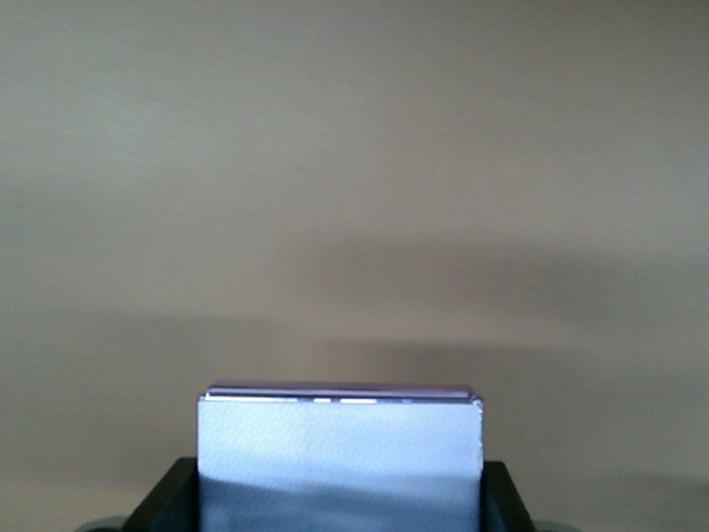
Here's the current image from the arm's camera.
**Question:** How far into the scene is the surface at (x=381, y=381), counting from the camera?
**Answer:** 26.1 centimeters.

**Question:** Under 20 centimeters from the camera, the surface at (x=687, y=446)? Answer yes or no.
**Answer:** No.

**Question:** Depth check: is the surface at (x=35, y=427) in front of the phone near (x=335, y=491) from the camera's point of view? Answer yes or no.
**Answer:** No.

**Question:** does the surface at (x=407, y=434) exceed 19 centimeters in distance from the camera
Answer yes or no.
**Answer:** No.

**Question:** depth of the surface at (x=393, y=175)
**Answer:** 24.9 centimeters.

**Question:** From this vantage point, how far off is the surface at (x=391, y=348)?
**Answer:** 25.9 centimeters.

